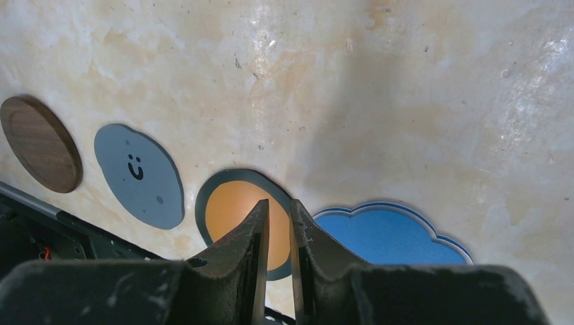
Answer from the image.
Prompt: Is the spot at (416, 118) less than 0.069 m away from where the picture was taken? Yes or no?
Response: no

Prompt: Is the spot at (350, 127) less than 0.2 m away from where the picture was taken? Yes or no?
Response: yes

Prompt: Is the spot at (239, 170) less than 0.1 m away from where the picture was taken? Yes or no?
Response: no

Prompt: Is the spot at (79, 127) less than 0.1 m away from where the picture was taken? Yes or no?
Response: no

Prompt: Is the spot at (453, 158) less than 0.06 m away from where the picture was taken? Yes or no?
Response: no

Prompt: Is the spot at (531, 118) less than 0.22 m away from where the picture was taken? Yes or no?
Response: yes

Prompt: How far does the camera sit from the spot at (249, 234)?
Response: About 0.095 m from the camera.

